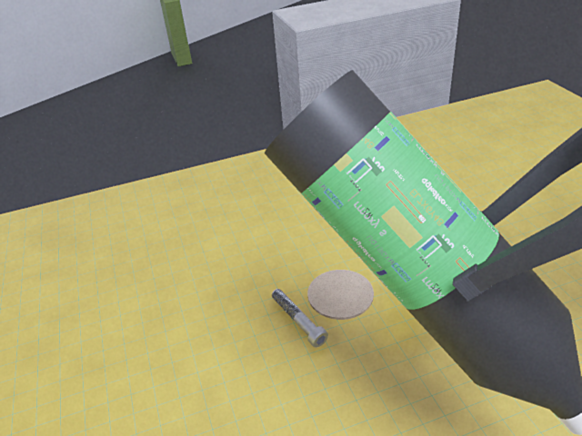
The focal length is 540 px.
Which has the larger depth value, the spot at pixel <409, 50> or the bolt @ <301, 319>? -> spot at pixel <409, 50>
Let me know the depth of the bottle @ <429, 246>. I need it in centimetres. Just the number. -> 35.4
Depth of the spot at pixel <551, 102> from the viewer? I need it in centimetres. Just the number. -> 110.9
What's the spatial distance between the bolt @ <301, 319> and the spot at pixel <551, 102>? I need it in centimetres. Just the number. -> 77.4
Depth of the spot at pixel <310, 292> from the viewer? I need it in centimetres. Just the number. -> 73.1
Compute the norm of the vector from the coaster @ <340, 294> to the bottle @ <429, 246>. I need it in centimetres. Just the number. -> 38.0
